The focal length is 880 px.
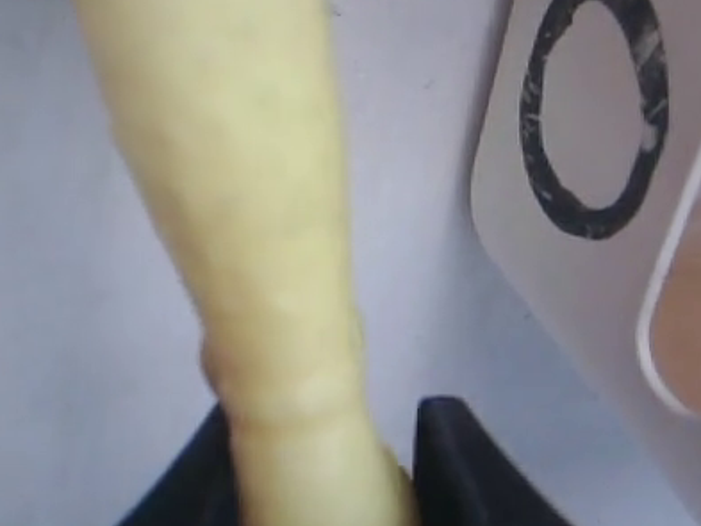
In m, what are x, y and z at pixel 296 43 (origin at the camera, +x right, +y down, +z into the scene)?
(-0.005, -0.021, 0.085)

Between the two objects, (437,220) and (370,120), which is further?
(437,220)

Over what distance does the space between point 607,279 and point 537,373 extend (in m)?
0.142

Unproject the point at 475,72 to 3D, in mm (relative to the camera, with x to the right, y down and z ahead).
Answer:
(36, -55, 254)

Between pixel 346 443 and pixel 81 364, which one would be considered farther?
pixel 81 364

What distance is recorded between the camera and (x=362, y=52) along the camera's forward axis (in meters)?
0.238

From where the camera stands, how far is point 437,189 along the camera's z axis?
0.273 meters

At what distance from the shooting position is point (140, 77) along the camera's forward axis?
83 millimetres

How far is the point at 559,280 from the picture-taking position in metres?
0.222

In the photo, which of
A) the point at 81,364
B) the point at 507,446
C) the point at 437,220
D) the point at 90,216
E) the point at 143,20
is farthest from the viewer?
the point at 507,446

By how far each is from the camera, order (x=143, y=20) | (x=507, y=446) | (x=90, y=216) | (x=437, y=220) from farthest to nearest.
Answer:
(x=507, y=446) → (x=437, y=220) → (x=90, y=216) → (x=143, y=20)

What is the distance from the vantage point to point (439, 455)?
3.92 inches

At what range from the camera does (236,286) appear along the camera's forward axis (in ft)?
0.294

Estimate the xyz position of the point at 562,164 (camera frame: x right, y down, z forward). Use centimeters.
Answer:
(5.2, -2.4, 21.7)

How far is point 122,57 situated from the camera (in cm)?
8.3

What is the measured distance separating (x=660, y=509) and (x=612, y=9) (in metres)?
0.302

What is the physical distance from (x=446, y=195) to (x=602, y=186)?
7.8 centimetres

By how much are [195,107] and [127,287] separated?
0.576 ft

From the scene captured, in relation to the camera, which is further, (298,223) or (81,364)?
(81,364)

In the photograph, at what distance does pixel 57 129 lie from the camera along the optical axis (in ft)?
0.714

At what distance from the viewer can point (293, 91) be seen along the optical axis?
8.5cm

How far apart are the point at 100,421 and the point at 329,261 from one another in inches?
7.95

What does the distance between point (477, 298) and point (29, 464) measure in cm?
15.4
